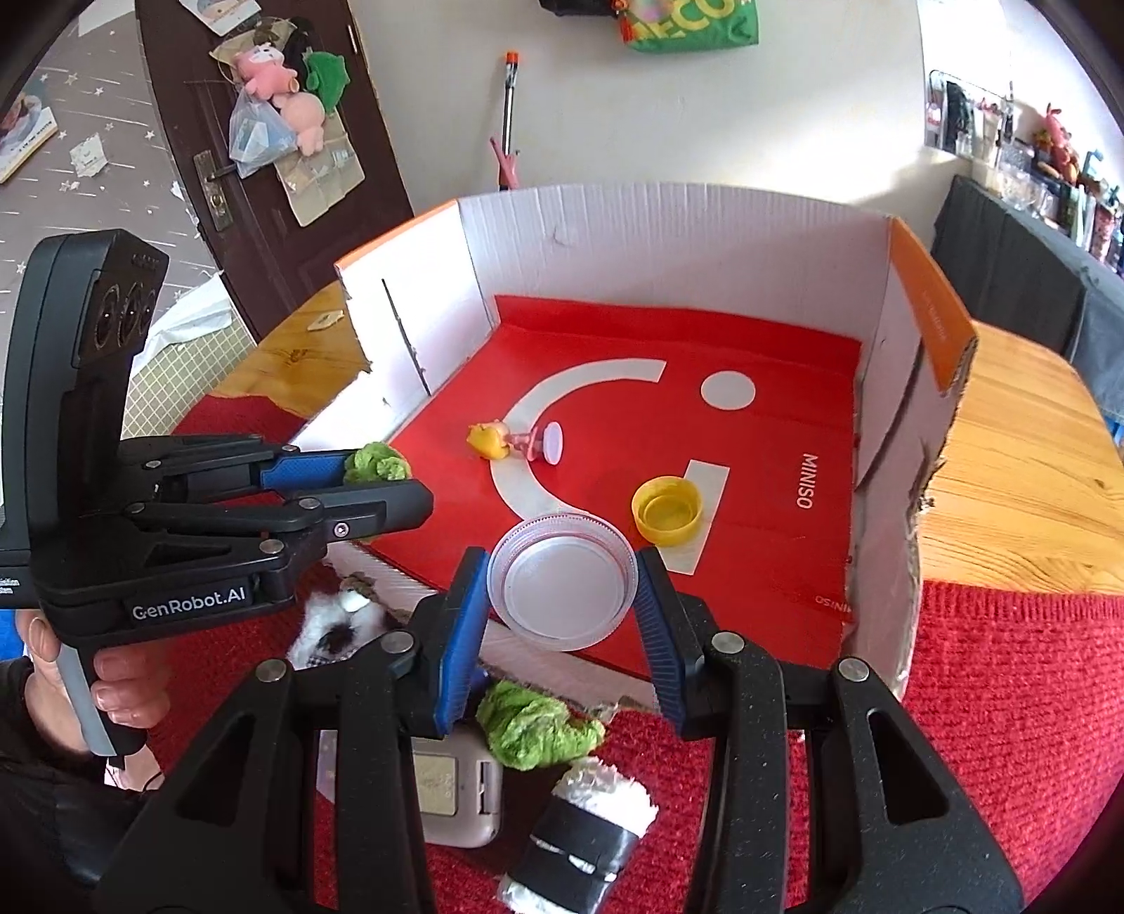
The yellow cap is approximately 3.0 centimeters in width.
